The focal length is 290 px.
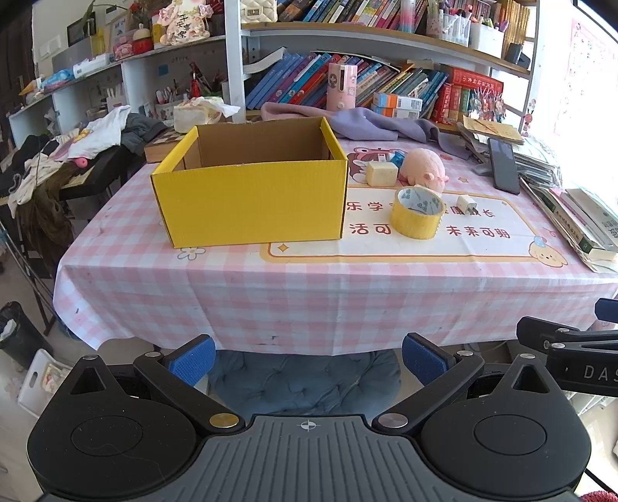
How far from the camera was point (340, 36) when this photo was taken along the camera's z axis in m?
0.657

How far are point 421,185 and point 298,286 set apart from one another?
29.5cm

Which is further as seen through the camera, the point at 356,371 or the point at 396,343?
the point at 356,371

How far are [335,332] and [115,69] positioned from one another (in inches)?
52.12

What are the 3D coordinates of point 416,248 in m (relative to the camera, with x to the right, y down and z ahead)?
(0.150, -0.026, 0.386)

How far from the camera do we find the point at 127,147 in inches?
25.96

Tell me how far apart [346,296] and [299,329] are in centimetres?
10.0

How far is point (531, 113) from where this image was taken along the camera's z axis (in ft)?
2.113

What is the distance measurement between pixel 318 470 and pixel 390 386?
0.972 m

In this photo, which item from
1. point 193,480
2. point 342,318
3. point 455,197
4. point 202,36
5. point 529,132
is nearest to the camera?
point 193,480

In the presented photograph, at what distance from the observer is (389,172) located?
19.48 inches

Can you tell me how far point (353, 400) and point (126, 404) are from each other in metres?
0.935

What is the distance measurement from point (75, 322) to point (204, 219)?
0.369m

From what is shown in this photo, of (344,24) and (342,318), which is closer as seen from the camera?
(342,318)

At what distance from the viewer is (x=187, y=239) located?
36.6 cm

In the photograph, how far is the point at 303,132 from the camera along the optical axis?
475 mm

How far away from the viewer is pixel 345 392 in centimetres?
89.8

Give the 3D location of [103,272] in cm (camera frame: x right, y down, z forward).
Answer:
(-31.3, 0.9, 35.4)

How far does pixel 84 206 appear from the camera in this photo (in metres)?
0.970

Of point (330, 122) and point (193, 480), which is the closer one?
point (193, 480)

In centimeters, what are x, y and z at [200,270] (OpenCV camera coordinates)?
(-13.9, 0.4, 34.8)

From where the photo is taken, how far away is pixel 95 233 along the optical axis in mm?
404

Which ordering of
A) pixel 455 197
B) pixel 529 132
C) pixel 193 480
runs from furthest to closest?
pixel 529 132 → pixel 455 197 → pixel 193 480
